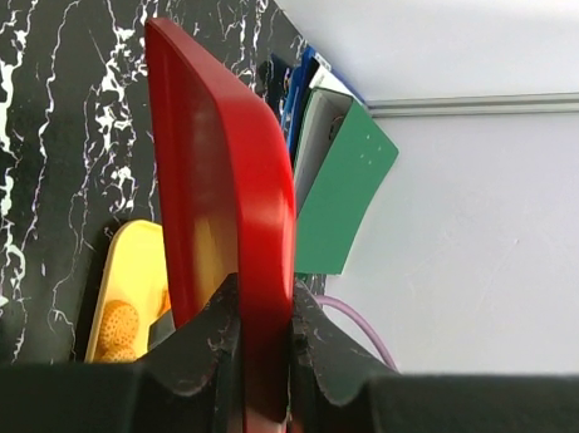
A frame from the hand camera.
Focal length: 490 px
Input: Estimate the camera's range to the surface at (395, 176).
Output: approximately 39.6 in
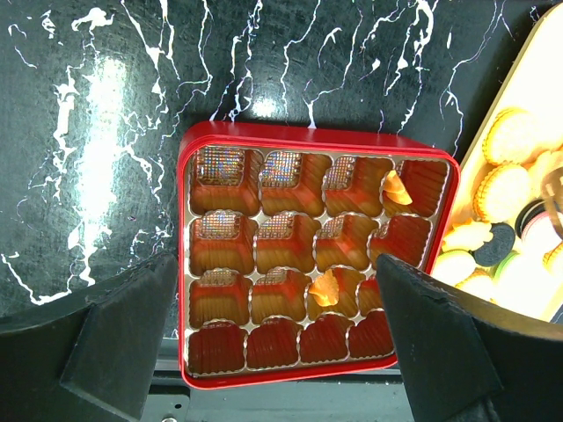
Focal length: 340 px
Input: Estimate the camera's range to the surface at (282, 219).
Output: approximately 10.7 in
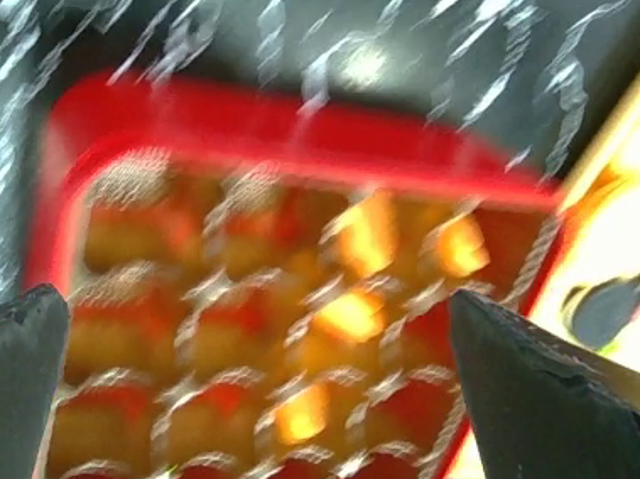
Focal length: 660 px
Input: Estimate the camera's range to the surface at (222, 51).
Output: approximately 8.6 in
